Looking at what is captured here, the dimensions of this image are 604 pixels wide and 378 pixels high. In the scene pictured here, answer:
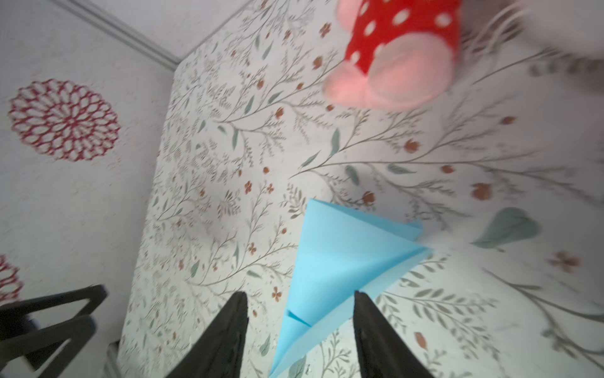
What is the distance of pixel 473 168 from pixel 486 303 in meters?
0.081

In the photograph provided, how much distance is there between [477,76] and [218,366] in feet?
0.719

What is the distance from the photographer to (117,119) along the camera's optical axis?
0.547m

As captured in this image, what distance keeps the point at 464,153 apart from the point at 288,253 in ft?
0.591

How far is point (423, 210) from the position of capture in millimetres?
162

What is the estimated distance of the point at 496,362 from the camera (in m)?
0.125

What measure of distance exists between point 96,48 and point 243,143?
1.714 feet

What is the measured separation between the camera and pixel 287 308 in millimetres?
185

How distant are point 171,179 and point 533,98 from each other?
552 millimetres

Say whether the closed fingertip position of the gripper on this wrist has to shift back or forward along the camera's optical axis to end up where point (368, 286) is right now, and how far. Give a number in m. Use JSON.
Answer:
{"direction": "forward", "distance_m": 0.050}

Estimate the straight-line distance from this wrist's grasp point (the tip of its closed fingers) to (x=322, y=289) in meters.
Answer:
0.075

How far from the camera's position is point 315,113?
9.65 inches

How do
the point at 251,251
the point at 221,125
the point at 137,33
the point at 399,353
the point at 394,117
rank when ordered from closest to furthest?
1. the point at 399,353
2. the point at 394,117
3. the point at 251,251
4. the point at 221,125
5. the point at 137,33

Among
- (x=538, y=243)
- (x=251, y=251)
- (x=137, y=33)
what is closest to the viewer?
(x=538, y=243)

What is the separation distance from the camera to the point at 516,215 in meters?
0.131

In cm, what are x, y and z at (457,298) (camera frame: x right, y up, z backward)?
(10.5, -7.1, -14.1)

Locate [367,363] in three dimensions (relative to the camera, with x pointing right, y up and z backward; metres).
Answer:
(0.025, -0.063, -0.078)

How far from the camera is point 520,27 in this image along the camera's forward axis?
0.144 metres

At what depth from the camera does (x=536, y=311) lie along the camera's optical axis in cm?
11.9

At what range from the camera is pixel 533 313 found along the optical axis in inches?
4.71

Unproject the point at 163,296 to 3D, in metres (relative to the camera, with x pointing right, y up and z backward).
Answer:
(-0.260, -0.200, -0.398)

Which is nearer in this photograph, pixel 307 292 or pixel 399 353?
pixel 399 353

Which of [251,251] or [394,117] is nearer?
[394,117]

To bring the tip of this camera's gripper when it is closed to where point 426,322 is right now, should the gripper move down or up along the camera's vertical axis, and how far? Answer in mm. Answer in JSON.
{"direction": "down", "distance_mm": 41}

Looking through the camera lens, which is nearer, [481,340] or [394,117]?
[481,340]

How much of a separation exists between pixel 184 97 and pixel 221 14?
19.3 cm

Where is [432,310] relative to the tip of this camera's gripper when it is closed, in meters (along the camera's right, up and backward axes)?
(0.093, -0.033, -0.053)
